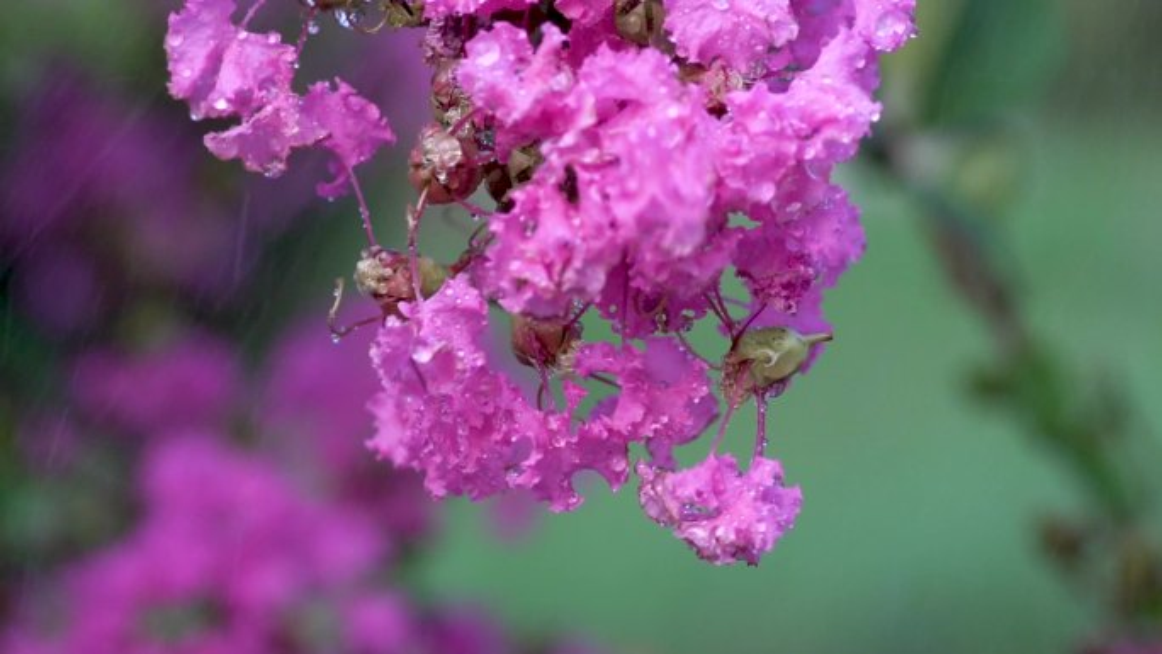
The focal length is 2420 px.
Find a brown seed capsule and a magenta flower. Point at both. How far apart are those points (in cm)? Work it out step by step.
Brown seed capsule: pixel (765, 360), depth ≈ 27.3 cm
Magenta flower: pixel (722, 507), depth ≈ 26.8 cm
Difference across the image ≈ 1.7 cm
Depth difference = 27.3 - 26.8 = 0.5 cm
Distance = sqrt(difference across the image^2 + depth difference^2) = sqrt(1.7^2 + 0.5^2) = 1.8 cm
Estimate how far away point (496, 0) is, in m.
0.263
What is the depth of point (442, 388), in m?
0.270
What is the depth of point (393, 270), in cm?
27.6
